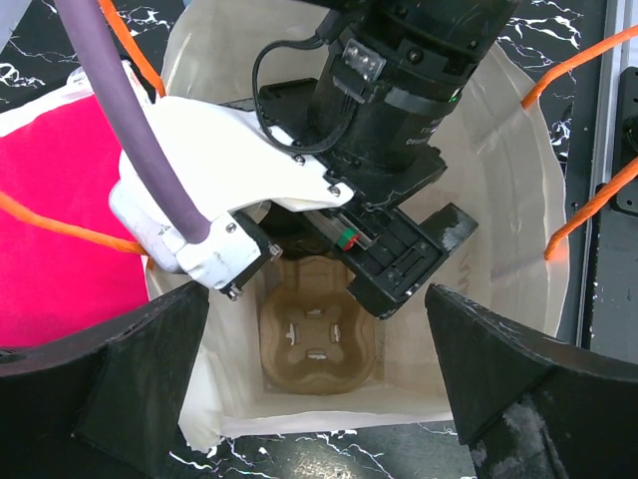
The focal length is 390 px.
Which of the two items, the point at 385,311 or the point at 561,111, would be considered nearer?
the point at 385,311

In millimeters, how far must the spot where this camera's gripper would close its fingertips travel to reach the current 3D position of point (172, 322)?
54

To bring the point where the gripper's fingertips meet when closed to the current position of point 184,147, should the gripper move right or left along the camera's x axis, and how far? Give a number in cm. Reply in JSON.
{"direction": "left", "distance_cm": 4.2}

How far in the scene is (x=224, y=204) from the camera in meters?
0.120

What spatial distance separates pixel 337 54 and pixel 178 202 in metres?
0.088

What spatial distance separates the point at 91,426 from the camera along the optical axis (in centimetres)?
7.6

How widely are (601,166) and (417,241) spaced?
421mm

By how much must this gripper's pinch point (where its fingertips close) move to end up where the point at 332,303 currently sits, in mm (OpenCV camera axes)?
(13, 39, 222)

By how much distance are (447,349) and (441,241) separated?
3.10 inches

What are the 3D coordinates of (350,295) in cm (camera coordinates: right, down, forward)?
(2.9, 5.0, 37.1)

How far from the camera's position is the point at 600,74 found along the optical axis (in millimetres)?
499

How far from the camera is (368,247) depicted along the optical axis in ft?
0.535

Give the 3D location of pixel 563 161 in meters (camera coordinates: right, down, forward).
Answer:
(0.292, -0.098, 0.462)

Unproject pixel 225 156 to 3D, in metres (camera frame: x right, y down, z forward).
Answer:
(-0.032, -0.030, 0.132)

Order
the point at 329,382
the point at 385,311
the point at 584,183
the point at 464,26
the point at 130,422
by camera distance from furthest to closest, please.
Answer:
the point at 584,183 > the point at 329,382 > the point at 385,311 > the point at 464,26 > the point at 130,422

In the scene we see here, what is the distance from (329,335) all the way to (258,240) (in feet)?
0.843

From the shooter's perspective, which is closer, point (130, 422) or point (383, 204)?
point (130, 422)

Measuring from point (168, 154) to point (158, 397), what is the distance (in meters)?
0.073

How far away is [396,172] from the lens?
0.174 m

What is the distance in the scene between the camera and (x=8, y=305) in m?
0.336

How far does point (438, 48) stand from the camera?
13.2cm

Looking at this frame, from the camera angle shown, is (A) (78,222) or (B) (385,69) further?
(A) (78,222)

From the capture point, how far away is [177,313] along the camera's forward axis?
4.78 inches

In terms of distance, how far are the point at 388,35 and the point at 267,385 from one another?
0.991 feet

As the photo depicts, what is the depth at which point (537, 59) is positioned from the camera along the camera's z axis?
49.8 cm

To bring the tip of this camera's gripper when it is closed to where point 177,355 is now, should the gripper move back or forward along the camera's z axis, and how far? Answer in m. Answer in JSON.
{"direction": "back", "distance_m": 0.027}

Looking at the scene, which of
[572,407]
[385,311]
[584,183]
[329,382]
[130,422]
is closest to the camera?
[572,407]
